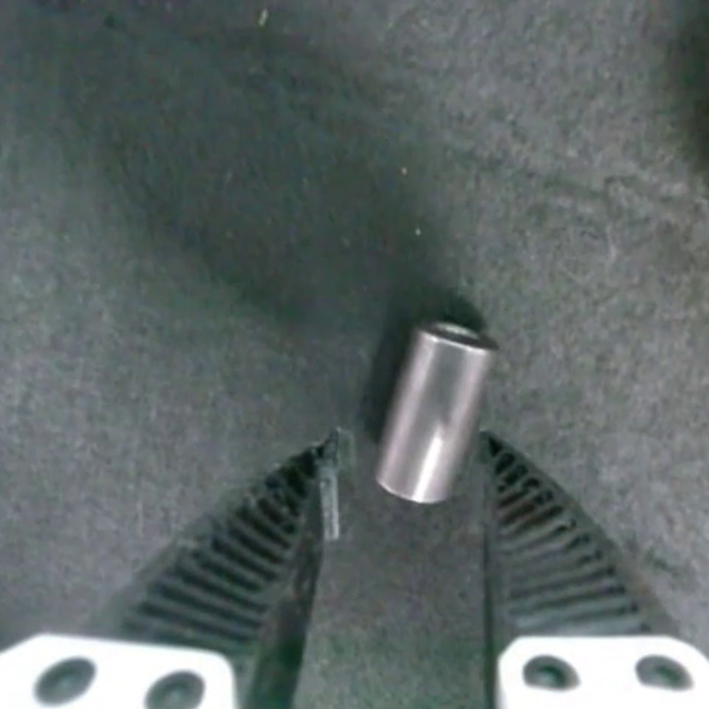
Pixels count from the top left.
> I'm about to grab the grey metal sleeve at pixel (434, 408). How wide is it? A rough figure will do.
2 centimeters
> What is the maximum extent of the grey metal sleeve at pixel (434, 408)? A rough figure will do.
4 centimeters
